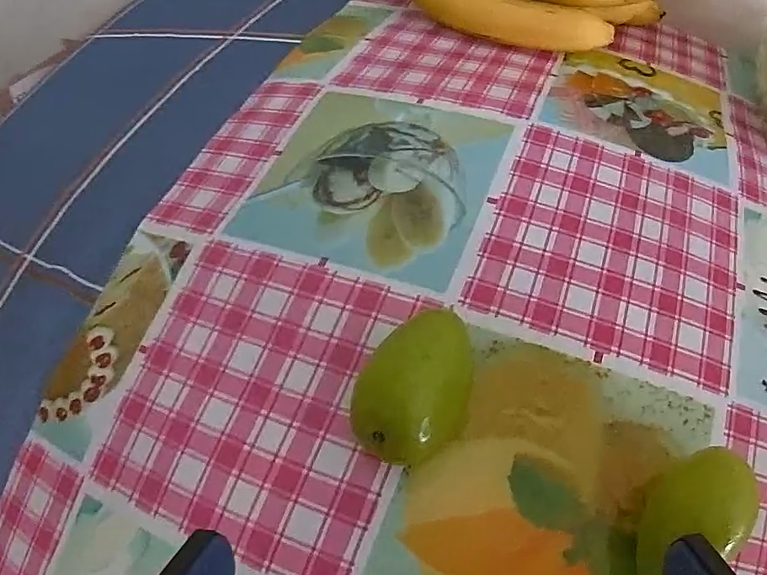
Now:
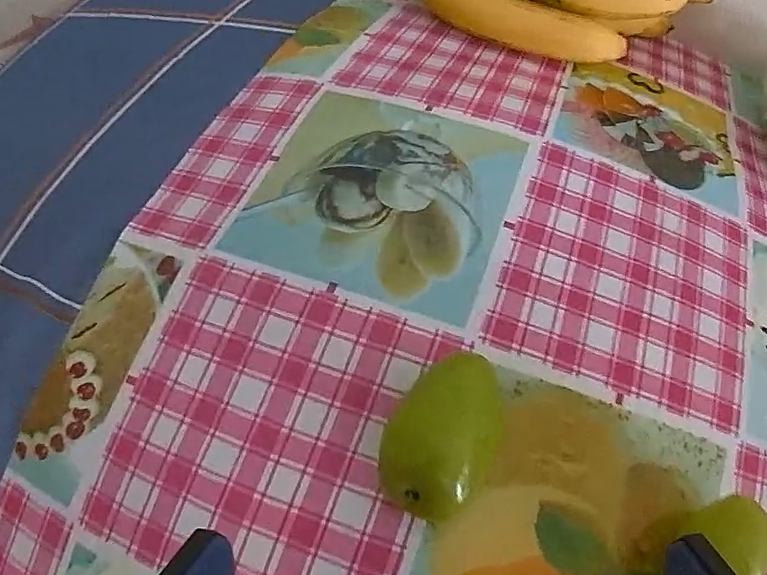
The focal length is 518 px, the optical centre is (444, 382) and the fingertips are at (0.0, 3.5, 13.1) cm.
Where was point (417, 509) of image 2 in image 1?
[387, 454]
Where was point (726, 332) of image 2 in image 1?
[714, 295]
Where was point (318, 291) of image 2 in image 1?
[311, 265]
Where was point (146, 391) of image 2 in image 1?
[155, 358]
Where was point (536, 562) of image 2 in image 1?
[510, 514]
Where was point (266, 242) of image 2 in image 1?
[267, 225]
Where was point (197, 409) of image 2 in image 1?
[199, 373]
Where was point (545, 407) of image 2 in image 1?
[521, 364]
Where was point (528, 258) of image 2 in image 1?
[510, 230]
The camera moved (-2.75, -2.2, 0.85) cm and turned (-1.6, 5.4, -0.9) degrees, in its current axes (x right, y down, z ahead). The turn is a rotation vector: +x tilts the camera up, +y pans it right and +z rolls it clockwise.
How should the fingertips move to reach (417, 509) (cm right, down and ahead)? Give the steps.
Same point in image 1: (387, 454)
Lens distortion: small
With the camera's turn undone = (387, 454) rotated by (1.6, -5.4, 0.9) degrees = (336, 439)
Disparity in x = 336 - 417 = -81 px
Pixels from centre = 336 - 444 = -108 px
Depth = (focal length × move right - pixels from centre × move ahead) / disparity = (518 × (-2.75) - (-108) × 0.85) / (-81) = (-1424.5 - (-91.8)) / (-81) = -1332.7 / (-81) = 16.5 cm
Right of the camera = (x - centre x) × depth / focal length = (417 - 444) × 16.5 / 518 = -0.9 cm
Down from the camera = (y - centre y) × depth / focal length = (509 - 382) × 16.5 / 518 = 4.0 cm
Offset = (right, down, depth) - fingertips = (-0.9, 4.0, 16.5) - (0.0, 3.5, 13.1) = (-0.9, 0.5, 3.4) cm
Between the fingers? no
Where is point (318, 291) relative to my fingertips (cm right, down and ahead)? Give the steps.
Same point in image 1: (311, 265)
Lens distortion: small
With the camera's turn undone = (311, 265) rotated by (1.6, -5.4, 0.9) degrees = (258, 243)
Disparity in x = 258 - 318 = -60 px
Pixels from centre = 258 - 444 = -186 px
Depth = (focal length × move right - pixels from centre × move ahead) / disparity = (518 × (-2.75) - (-186) × 0.85) / (-60) = (-1424.5 - (-158.1)) / (-60) = -1266.4 / (-60) = 21.1 cm
Right of the camera ≈ -5.3 cm
Down from the camera ≈ -3.8 cm
Offset = (right, down, depth) - fingertips = (-5.3, -3.8, 21.1) - (0.0, 3.5, 13.1) = (-5.3, -7.3, 8.0) cm
Between the fingers? no
